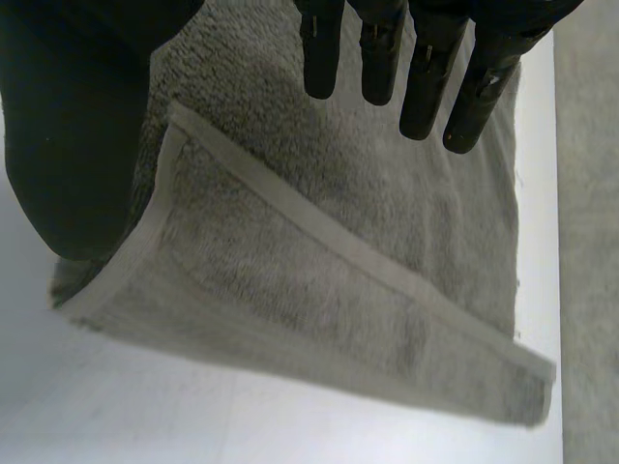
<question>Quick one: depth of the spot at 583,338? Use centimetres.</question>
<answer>I'd say 52.6 centimetres.</answer>
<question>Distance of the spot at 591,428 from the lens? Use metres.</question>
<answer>Close to 0.494 metres.</answer>
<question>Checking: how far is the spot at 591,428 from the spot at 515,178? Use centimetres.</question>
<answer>Roughly 34.2 centimetres.</answer>
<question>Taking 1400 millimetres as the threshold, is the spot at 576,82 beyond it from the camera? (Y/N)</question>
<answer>N.</answer>
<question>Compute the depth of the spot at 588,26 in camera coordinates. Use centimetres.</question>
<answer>Roughly 64.3 centimetres from the viewpoint.</answer>
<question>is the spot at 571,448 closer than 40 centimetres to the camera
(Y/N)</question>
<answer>N.</answer>
